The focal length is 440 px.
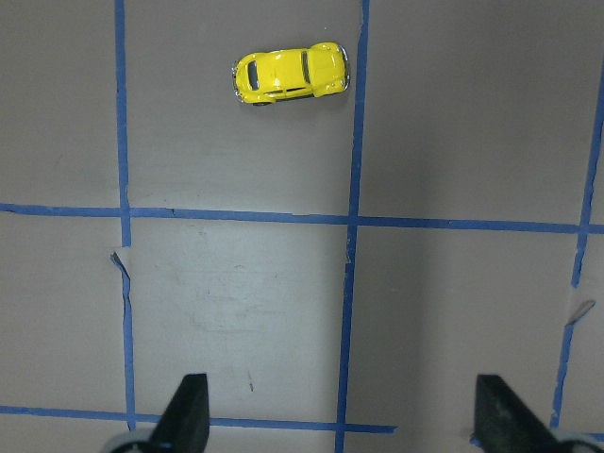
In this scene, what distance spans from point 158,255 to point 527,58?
0.43 metres

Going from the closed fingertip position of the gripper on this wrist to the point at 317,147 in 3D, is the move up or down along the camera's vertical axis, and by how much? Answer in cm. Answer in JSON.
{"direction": "up", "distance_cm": 13.8}

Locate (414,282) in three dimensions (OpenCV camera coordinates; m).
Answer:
(0.116, 0.061, 0.468)

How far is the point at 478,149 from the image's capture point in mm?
444

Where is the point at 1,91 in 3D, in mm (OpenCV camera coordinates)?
(-310, -137, 441)

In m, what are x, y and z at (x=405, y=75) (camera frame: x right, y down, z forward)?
(0.098, -0.150, 0.434)

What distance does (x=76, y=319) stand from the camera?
0.48 m

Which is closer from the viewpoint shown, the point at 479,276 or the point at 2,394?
the point at 479,276

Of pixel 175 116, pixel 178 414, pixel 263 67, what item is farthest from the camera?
pixel 175 116

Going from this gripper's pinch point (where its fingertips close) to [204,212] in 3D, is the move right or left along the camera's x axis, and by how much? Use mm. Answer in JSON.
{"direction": "left", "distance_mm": 119}

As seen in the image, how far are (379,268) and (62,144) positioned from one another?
0.35m

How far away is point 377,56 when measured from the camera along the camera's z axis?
1.416ft

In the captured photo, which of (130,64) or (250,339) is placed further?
(250,339)

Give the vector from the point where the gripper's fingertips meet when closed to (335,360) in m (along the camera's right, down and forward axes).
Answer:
(0.021, 0.091, 0.324)

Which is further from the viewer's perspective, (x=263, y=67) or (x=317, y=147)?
(x=317, y=147)

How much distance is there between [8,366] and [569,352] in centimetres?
62.9

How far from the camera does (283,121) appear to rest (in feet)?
1.46

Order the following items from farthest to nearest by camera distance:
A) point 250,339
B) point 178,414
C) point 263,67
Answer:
1. point 250,339
2. point 263,67
3. point 178,414

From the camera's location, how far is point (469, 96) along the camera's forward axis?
0.44 m

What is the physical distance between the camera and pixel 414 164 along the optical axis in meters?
0.45

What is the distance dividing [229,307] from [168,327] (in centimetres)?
7.2

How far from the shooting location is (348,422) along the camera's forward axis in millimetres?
497

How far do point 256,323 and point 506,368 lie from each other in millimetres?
282

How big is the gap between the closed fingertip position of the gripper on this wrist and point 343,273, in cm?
30.8

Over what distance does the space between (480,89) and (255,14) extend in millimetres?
235

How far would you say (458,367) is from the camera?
48.4cm

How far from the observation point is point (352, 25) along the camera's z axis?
16.85 inches
